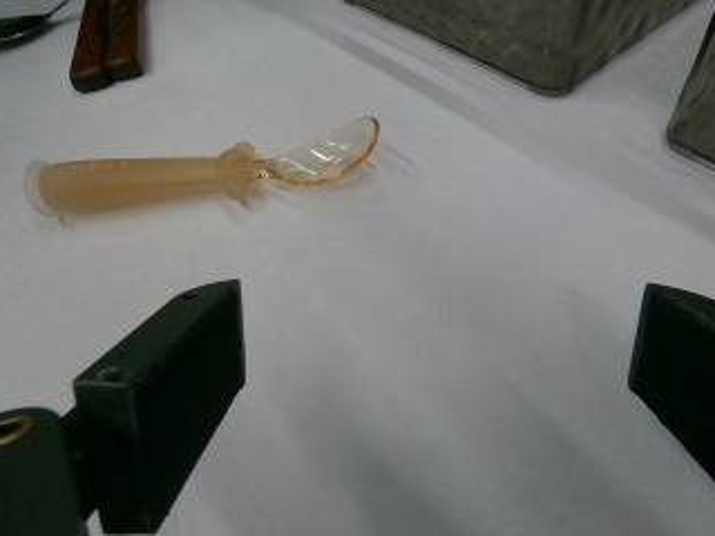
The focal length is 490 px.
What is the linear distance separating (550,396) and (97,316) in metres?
0.142

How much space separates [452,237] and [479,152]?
0.140ft

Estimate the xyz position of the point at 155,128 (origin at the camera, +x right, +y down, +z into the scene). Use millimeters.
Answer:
(-90, -62, 221)

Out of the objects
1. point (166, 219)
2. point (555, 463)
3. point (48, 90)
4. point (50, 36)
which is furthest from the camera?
point (50, 36)

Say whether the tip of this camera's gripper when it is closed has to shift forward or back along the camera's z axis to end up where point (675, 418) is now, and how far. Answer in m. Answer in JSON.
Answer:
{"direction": "back", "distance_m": 0.031}

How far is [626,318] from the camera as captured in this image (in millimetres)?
133

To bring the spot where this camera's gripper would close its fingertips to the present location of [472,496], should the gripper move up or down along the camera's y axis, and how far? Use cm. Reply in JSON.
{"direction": "down", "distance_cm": 4.6}

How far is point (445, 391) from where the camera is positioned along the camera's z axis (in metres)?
0.129

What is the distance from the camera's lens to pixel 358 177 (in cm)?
18.3

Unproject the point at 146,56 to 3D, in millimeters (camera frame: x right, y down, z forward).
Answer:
(-111, -111, 261)

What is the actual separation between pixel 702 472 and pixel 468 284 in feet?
0.245

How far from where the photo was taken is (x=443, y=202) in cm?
17.0

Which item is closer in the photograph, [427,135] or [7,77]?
[427,135]

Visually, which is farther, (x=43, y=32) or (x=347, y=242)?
(x=43, y=32)

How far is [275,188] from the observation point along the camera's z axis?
7.33 inches

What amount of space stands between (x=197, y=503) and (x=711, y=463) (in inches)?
4.38

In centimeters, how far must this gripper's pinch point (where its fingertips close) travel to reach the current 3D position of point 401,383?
3.1

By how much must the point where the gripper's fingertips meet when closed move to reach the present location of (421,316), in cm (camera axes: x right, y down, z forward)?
(0.3, 0.6, 3.2)

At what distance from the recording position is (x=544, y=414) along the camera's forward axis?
0.397 feet

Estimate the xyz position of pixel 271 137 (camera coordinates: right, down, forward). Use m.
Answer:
(-0.036, -0.055, 0.205)

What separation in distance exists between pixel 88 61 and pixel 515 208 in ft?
0.723

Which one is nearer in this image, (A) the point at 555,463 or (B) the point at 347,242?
(A) the point at 555,463

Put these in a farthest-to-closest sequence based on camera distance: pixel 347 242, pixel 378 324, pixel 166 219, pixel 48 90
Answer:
pixel 48 90
pixel 166 219
pixel 347 242
pixel 378 324

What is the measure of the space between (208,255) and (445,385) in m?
0.093

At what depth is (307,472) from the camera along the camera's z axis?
4.83 inches

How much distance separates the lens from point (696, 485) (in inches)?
4.16

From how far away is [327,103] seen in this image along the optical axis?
214 mm
